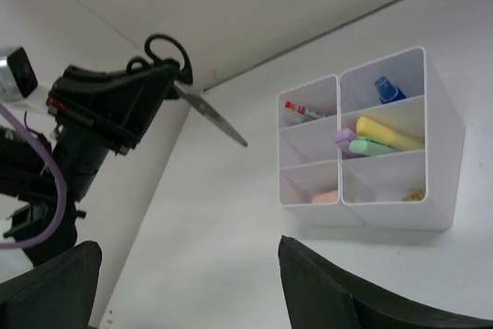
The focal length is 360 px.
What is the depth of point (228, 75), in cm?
99.9
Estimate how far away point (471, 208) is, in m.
0.382
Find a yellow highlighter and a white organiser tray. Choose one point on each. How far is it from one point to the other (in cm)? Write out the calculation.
Yellow highlighter: at (369, 128), depth: about 40.1 cm
White organiser tray: at (374, 184), depth: about 44.1 cm
Gap in the image plane: about 6.5 cm
Depth gap = 44.1 - 40.1 = 4.0 cm
Distance = sqrt(gap in the image plane^2 + depth gap^2) = sqrt(6.5^2 + 4.0^2) = 7.6 cm
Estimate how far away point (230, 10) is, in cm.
79.3
